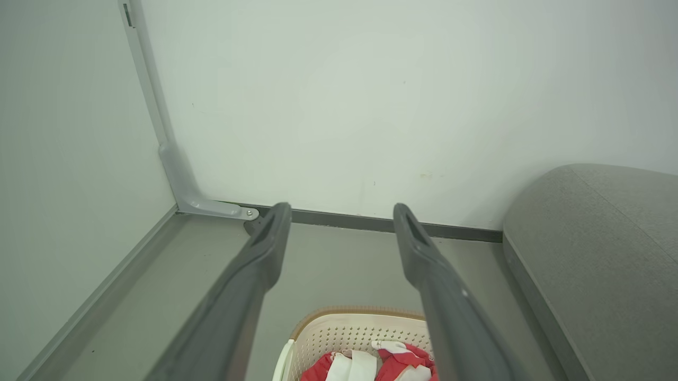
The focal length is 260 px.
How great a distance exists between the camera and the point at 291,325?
519 millimetres

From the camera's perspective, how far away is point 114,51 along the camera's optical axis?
1.386 ft

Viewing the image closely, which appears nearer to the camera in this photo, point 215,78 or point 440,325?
point 440,325

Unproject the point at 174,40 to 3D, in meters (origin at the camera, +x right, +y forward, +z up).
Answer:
(-0.327, 0.481, 0.314)

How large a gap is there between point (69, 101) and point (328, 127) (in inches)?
17.41

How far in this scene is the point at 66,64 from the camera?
1.138ft

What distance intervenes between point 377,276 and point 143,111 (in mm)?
635

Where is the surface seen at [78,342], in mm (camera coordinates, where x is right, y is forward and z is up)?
(-458, 408, -247)

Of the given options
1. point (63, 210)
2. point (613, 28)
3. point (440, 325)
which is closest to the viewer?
point (440, 325)

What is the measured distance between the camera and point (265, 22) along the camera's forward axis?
46.2 centimetres

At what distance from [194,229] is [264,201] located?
0.200 meters

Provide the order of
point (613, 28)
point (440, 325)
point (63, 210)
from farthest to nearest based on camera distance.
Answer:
point (613, 28)
point (63, 210)
point (440, 325)

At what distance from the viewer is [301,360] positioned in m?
0.395

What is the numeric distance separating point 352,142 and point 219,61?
323mm

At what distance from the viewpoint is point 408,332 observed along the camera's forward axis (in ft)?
1.452

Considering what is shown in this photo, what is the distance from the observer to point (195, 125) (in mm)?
583

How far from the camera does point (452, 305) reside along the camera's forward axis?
2.57 inches

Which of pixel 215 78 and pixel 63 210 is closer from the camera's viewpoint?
pixel 63 210

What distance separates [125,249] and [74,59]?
34.7 cm

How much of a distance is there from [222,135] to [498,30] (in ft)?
1.990

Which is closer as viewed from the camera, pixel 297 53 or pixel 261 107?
pixel 297 53

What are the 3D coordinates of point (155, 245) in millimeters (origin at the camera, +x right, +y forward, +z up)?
(-464, 622, -112)

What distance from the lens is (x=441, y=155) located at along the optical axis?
0.613m
